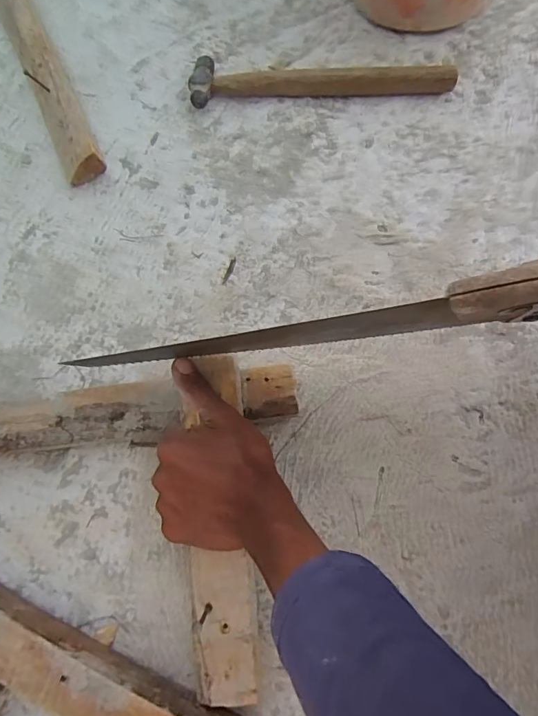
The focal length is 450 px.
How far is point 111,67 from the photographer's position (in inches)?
22.93

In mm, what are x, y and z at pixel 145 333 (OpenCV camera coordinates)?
(-134, -27, 486)

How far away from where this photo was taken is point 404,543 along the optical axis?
1.401 ft

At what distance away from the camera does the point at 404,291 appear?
0.49 metres

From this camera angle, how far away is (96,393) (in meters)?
0.43

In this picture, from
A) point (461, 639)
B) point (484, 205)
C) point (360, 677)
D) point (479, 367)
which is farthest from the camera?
point (484, 205)

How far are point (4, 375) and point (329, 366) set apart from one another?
344mm

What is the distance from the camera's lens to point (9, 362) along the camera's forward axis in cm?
48.3

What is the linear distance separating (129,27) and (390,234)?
0.47 meters

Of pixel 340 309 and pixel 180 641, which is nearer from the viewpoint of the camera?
pixel 180 641

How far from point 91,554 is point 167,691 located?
130mm

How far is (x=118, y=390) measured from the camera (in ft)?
1.41

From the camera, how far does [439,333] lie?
47.5 cm

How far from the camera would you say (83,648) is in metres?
0.39

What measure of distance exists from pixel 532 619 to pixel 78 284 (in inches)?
21.79

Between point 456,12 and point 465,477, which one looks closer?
point 465,477

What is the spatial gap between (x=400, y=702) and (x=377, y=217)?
454mm

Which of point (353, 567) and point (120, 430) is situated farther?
point (120, 430)

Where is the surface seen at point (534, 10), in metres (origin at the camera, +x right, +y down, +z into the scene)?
(0.367, -0.482, 0.584)

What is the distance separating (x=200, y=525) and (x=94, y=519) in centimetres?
13.8

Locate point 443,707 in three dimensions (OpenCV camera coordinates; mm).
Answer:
(66, 132, 179)

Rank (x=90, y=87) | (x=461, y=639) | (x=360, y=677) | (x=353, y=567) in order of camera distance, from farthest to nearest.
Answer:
1. (x=90, y=87)
2. (x=461, y=639)
3. (x=353, y=567)
4. (x=360, y=677)

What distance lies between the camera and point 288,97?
0.56 m
